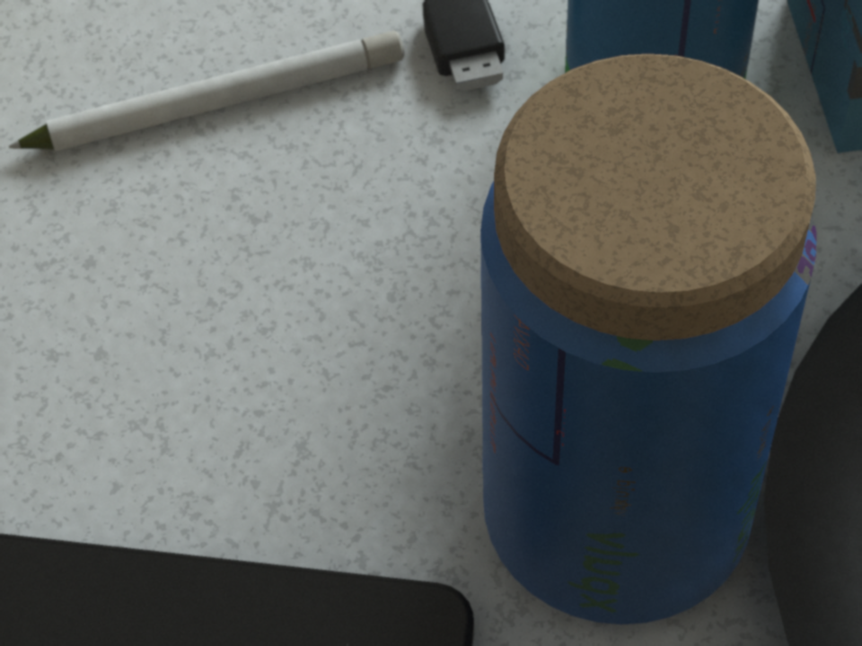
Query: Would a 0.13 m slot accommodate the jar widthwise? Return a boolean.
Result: true
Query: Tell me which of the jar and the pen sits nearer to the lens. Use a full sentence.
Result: In the comparison between the jar and the pen, the closer to the camera is the jar.
